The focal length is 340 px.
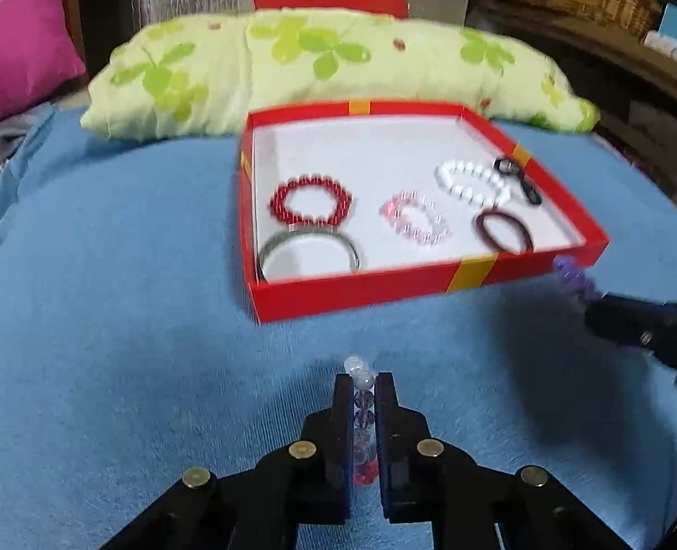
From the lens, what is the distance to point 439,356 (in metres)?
0.172

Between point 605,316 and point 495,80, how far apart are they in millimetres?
387

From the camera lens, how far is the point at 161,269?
0.214 metres

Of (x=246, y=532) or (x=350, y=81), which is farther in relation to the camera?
(x=350, y=81)

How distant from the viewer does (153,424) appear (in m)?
0.141

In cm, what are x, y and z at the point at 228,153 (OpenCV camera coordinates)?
(-11.7, -12.9, 33.0)

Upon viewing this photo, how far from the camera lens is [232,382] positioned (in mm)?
160

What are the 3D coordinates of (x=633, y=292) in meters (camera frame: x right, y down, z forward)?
(0.246, 0.010, 0.204)

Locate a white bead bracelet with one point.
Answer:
(472, 184)

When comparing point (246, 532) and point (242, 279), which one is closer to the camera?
point (246, 532)

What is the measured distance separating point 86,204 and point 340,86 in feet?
1.036

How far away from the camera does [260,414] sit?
149mm

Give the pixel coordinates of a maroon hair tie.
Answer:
[505, 231]

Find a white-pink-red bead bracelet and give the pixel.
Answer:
(364,414)

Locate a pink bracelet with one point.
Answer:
[418,218]

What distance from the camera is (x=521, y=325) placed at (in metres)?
0.185

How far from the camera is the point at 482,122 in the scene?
1.134ft

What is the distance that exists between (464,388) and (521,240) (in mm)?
137

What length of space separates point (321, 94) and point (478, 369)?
1.129ft

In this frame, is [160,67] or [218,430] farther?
[160,67]

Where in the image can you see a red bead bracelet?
(310,202)

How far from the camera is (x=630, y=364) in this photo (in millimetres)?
162

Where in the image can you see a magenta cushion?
[0,56]
